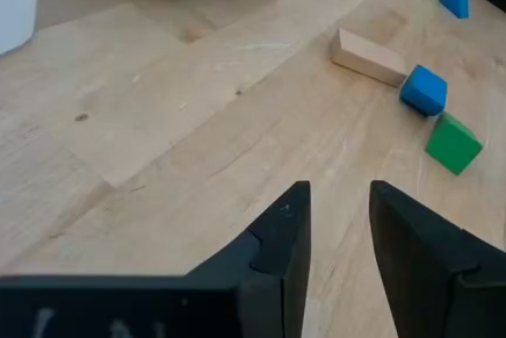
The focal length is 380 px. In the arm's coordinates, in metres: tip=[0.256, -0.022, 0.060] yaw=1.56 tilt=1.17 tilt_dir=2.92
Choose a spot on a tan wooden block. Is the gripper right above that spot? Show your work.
Tan wooden block: pixel (367, 58)
Going straight down, the gripper lands at: (253, 288)
Gap right in the image ~ 0.066 m
Gap up in the image ~ 0.182 m
Image right, in the arm's axes = (cos(yaw), sin(yaw)) = (cos(1.56), sin(1.56)) = (0.011, 1.000)
Image up, in the arm's axes = (-sin(yaw), cos(yaw)) = (-1.000, 0.011)
Move = gap right * image right + gap up * image up = 0.066 * (0.011, 1.000) + 0.182 * (-1.000, 0.011) = (-0.181, 0.068) m
Target = tip + move = (0.256, -0.022) + (-0.181, 0.068) = (0.075, 0.046) m
Length of the move = sqrt((-0.181)**2 + 0.068**2) = 0.193 m
Lined up (within 0.02 m)? 0.193 >= 0.02, so no
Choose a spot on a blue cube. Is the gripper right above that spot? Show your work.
Blue cube: pixel (424, 88)
Going straight down, the gripper lands at: (253, 288)
Gap right in the image ~ 0.109 m
Gap up in the image ~ 0.162 m
Image right, in the arm's axes = (cos(yaw), sin(yaw)) = (cos(1.56), sin(1.56)) = (0.011, 1.000)
Image up, in the arm's axes = (-sin(yaw), cos(yaw)) = (-1.000, 0.011)
Move = gap right * image right + gap up * image up = 0.109 * (0.011, 1.000) + 0.162 * (-1.000, 0.011) = (-0.161, 0.111) m
Target = tip + move = (0.256, -0.022) + (-0.161, 0.111) = (0.095, 0.089) m
Length of the move = sqrt((-0.161)**2 + 0.111**2) = 0.196 m
Lined up (within 0.02 m)? 0.196 >= 0.02, so no
